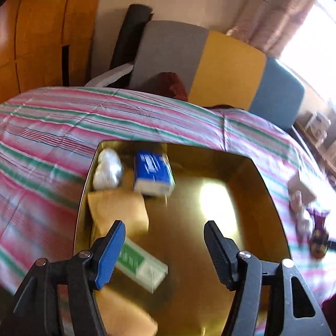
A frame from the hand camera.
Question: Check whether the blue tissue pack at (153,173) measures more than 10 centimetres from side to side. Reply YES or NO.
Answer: NO

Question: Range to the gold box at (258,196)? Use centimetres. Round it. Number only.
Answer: 25

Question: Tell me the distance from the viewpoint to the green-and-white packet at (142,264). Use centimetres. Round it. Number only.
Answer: 15

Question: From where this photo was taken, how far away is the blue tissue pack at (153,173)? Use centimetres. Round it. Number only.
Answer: 22

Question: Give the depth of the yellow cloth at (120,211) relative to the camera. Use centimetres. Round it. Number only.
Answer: 18

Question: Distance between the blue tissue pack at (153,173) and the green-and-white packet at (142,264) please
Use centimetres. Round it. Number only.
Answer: 12

